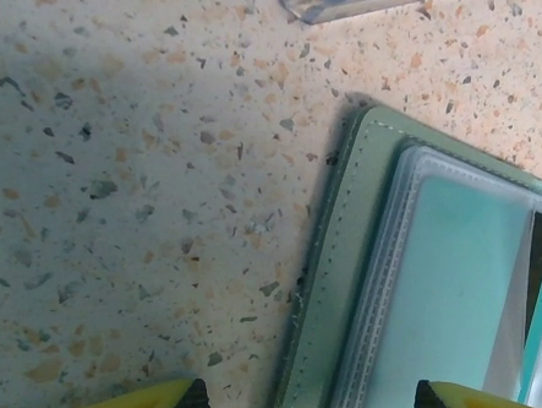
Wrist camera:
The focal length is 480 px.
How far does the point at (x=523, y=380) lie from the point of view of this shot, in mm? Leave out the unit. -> 121
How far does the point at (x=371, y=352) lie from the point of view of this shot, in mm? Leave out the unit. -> 100
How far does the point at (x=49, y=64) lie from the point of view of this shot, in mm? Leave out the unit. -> 79
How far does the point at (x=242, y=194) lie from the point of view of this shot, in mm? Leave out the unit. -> 94
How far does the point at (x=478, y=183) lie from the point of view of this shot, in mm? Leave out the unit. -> 106
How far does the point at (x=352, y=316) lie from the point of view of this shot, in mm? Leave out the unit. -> 102
